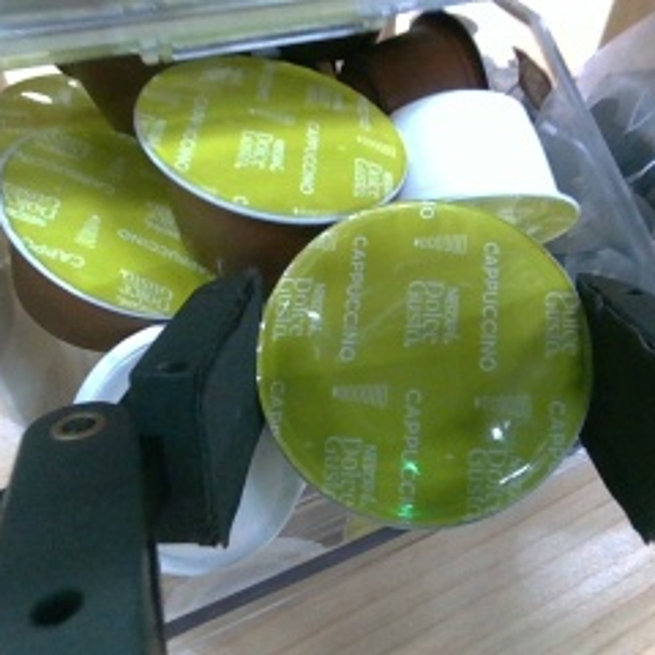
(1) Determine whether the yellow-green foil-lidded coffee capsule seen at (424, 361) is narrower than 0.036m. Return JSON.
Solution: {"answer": false}
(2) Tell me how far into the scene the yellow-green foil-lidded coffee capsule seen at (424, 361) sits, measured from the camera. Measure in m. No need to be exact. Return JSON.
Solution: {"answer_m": 0.08}
